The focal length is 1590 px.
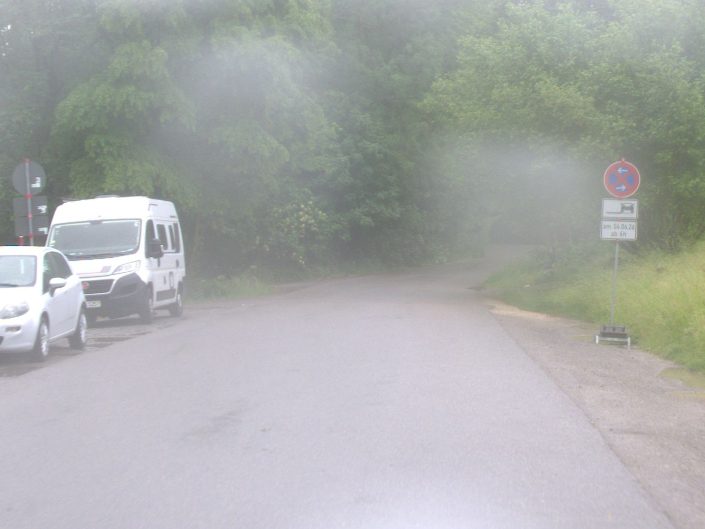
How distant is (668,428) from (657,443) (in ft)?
2.98

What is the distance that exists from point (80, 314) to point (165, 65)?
79.8ft

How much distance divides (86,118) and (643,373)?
29646 mm

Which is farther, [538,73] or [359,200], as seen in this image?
[359,200]

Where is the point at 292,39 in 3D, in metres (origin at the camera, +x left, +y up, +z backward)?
(1.74, 6.45, -45.82)

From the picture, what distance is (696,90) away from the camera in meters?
37.2

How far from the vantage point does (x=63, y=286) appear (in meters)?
20.7

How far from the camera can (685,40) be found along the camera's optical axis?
39.5 meters

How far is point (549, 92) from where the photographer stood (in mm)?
38888

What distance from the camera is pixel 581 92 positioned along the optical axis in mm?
37317

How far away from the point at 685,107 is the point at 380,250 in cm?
3251

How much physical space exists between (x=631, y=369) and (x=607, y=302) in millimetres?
13427

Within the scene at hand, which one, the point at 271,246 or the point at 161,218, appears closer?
the point at 161,218

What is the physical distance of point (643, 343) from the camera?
25.4 m

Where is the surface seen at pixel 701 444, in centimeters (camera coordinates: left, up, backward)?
(-269, -137, -1221)

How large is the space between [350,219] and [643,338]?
129 ft

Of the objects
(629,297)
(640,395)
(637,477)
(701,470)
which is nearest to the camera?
(637,477)

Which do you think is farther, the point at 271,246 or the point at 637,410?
the point at 271,246

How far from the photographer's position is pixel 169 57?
148ft

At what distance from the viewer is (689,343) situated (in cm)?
2217

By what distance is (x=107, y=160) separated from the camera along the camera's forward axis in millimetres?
46484

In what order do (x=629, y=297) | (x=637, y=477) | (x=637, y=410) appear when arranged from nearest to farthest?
(x=637, y=477) → (x=637, y=410) → (x=629, y=297)

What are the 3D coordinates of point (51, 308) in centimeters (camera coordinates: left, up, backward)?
(379, -55, -2001)
